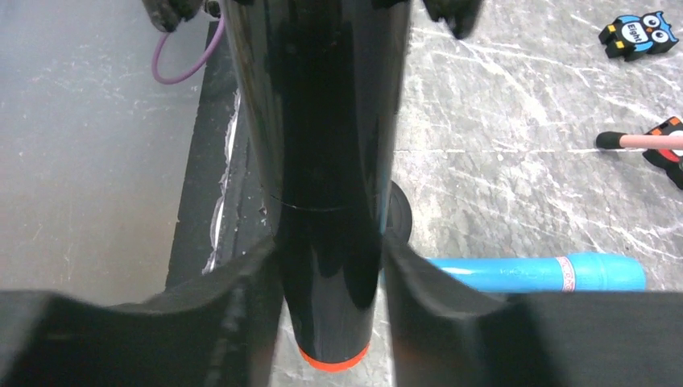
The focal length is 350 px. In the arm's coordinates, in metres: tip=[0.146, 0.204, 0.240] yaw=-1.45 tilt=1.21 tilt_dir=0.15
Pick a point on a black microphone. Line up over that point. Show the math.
Black microphone: at (326, 161)
Going straight down, the gripper lands at: (334, 235)
Error right in the image ≈ 0.008 m, ignoring height (the point only appears left of the landing spot because of the viewpoint)
Error up in the image ≈ 0.001 m
Image right, in the arm's axes = (cos(yaw), sin(yaw)) = (cos(-1.45), sin(-1.45)) = (0.121, -0.993)
Image up, in the arm's axes = (-sin(yaw), cos(yaw)) = (0.993, 0.121)
Move = error right · image right + error up · image up = 0.008 · (0.121, -0.993) + 0.001 · (0.993, 0.121) = (0.002, -0.008) m
New position = tip + move = (0.146, 0.204) + (0.002, -0.008) = (0.148, 0.196) m
Distance to move = √(0.002² + (-0.008)²) = 0.008 m
Lined up to begin with (within 0.02 m)? 0.008 < 0.02, so yes
